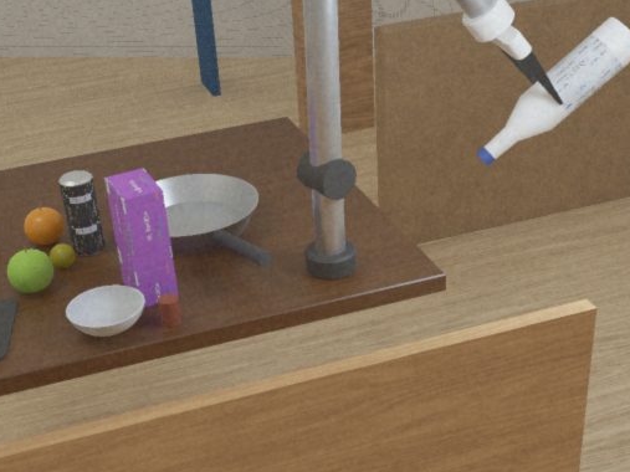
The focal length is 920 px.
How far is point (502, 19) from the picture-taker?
1.44 metres

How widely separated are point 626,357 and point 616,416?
0.24 metres

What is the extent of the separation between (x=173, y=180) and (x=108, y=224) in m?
0.14

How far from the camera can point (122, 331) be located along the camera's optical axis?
1.26 m

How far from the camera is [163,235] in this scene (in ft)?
4.27

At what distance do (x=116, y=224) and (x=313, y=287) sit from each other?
11.99 inches

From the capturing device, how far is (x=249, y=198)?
157.8 cm

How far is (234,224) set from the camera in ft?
4.80

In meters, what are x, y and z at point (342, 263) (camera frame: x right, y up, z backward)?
(0.040, -0.041, -1.364)

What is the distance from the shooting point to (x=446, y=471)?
1.07 m

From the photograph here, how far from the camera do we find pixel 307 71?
4.119ft

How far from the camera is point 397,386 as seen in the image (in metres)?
0.99

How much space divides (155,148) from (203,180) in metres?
0.29

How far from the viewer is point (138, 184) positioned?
4.245 feet

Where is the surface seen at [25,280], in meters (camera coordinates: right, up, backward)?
(-0.433, -0.066, -1.354)

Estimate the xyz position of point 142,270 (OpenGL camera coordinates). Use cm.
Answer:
(-24.7, -4.9, -130.8)
